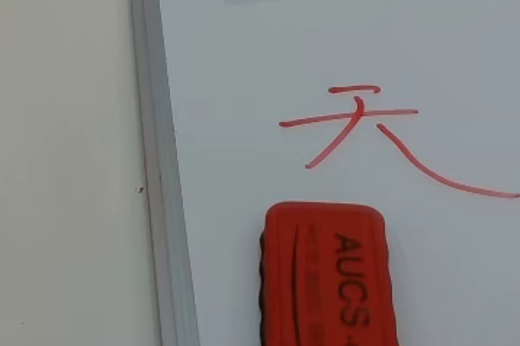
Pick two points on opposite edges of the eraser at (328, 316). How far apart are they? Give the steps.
True size: about 5.9 cm
Edge pixels: (262, 318), (394, 315)
Size in the image = sqrt((394 - 262)^2 + (318 - 315)^2) = 132 px
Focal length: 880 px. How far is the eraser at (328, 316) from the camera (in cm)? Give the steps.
Distance from the camera = focal length * true size / size in the image = 880 * 5.9 / 132 = 39.3 cm
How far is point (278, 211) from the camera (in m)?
0.433
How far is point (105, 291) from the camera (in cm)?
43.0
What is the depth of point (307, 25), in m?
0.553
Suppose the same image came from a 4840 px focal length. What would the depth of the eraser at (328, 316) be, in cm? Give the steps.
Distance from the camera = focal length * true size / size in the image = 4840 * 5.9 / 132 = 216.3 cm
